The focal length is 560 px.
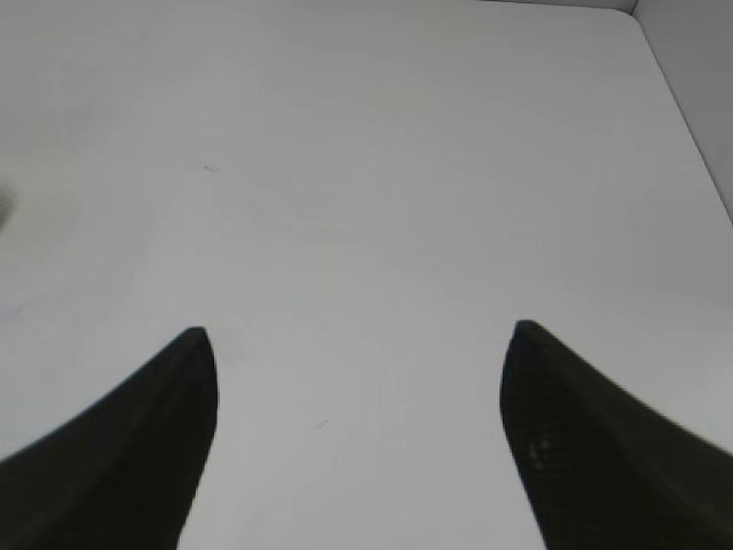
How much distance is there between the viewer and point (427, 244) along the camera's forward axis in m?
0.406

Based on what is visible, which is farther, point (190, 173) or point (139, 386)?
point (190, 173)

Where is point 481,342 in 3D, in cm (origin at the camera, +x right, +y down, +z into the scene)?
(7.2, 5.6, 35.9)

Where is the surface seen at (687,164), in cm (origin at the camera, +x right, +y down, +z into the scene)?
(26.3, -7.4, 46.7)

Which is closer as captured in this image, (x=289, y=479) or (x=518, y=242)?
(x=289, y=479)

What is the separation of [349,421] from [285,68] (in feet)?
1.128

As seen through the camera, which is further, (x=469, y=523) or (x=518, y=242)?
(x=518, y=242)

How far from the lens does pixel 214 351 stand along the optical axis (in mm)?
349

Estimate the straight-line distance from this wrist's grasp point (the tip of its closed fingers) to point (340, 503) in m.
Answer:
0.207

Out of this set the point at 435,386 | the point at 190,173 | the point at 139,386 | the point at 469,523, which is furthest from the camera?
the point at 190,173

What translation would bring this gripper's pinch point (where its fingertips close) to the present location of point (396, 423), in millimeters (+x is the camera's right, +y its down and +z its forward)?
(17, 72, 204)

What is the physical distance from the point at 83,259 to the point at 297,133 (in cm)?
19.2

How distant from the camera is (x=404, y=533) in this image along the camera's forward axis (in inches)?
11.44

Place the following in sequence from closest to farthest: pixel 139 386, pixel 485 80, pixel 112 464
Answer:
pixel 112 464, pixel 139 386, pixel 485 80

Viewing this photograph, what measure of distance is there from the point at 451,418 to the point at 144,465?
0.268 metres

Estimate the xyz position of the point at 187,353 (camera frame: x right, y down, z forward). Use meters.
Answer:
(-0.033, 0.018, 0.103)

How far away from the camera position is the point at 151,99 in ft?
1.615

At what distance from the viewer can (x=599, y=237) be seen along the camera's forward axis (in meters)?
0.415

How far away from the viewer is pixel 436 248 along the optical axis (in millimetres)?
404

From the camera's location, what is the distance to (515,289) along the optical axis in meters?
0.385

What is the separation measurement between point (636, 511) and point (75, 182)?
0.449 metres

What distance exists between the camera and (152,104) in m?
0.488

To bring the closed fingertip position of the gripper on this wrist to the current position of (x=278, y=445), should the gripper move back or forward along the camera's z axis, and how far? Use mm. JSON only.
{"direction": "forward", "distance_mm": 195}

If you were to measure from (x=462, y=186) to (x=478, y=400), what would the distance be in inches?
6.98

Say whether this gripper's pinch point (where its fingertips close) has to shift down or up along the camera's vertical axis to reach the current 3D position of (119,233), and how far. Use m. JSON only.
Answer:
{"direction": "up", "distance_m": 0.040}

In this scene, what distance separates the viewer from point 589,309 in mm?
377

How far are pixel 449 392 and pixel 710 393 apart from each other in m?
0.159
